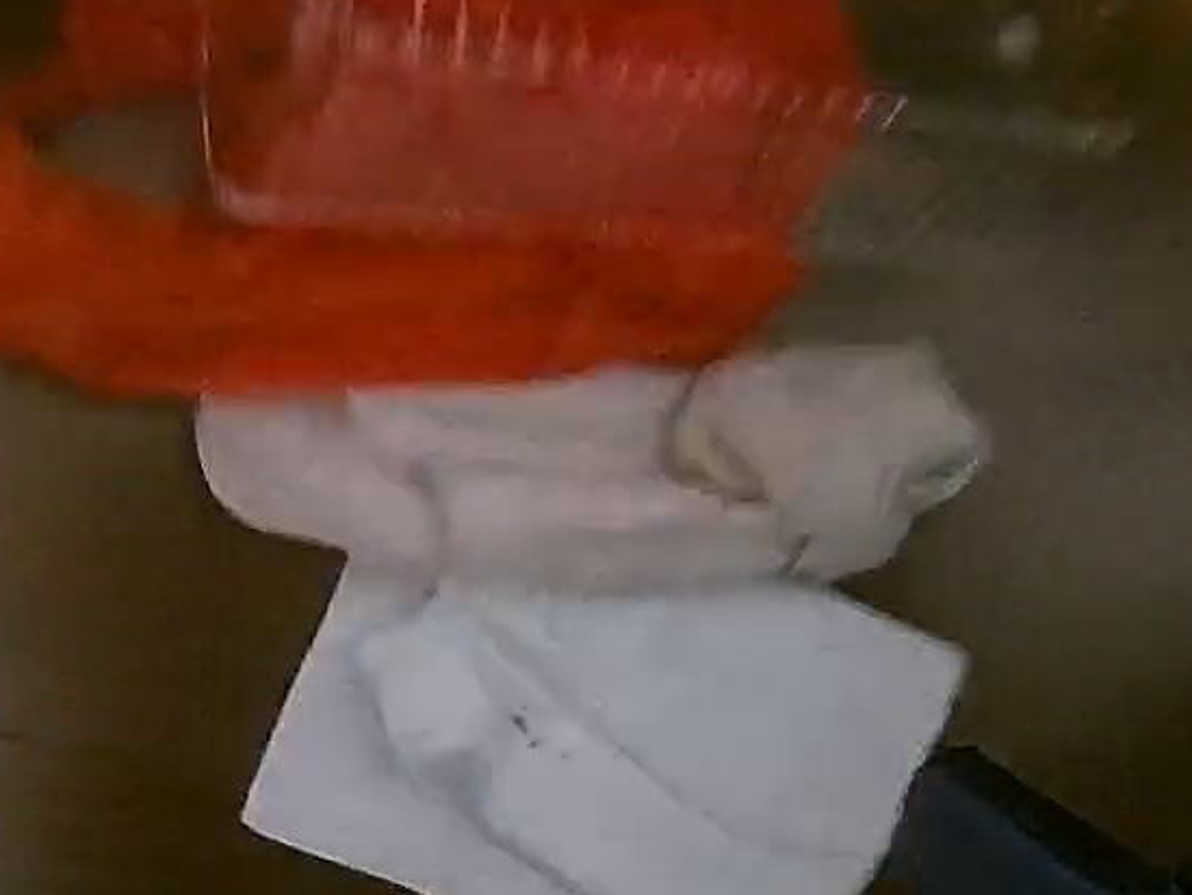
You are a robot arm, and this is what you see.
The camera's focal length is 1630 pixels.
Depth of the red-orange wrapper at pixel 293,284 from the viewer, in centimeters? 28 cm
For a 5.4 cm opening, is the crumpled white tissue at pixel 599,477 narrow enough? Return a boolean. true
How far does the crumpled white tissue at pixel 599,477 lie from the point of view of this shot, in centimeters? 30 cm
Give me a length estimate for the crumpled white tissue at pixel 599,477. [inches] 6 in
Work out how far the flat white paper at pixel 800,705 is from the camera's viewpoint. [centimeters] 31 cm
